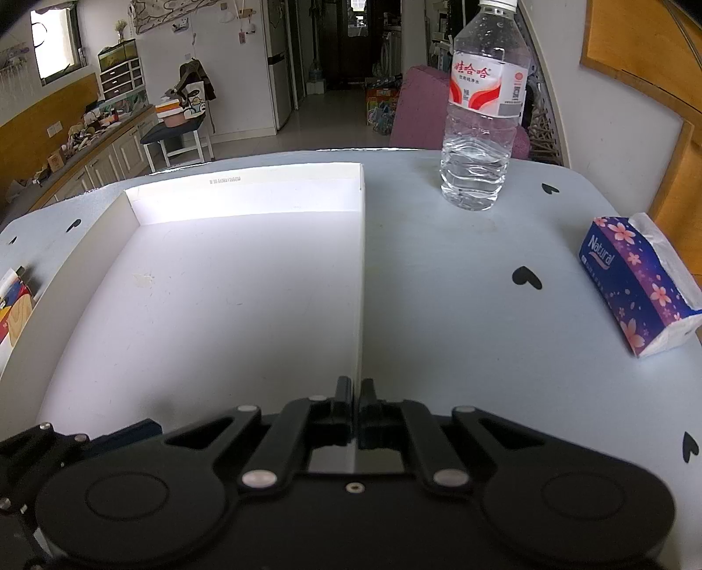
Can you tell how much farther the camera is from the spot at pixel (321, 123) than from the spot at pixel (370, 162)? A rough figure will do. 215 cm.
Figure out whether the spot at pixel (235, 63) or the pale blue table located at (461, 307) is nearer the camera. The pale blue table located at (461, 307).
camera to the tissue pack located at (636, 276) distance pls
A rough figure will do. 18 cm.
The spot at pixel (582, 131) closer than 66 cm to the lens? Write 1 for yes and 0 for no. 1
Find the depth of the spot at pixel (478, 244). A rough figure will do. 28 cm.
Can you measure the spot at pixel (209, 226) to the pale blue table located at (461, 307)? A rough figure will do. 25 cm.
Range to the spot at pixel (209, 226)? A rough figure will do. 30 cm.
